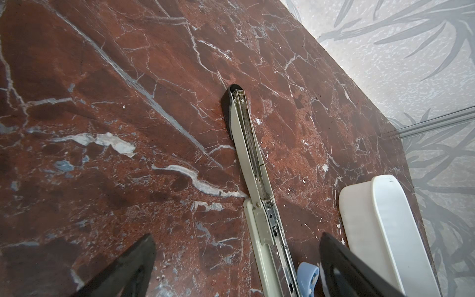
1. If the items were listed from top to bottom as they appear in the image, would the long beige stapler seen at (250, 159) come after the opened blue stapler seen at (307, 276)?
No.
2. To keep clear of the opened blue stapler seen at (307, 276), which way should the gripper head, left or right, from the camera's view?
Left.
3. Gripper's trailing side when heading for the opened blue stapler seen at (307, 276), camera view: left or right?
Left.
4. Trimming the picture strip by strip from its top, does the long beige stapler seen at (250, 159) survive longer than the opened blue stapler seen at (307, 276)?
No.
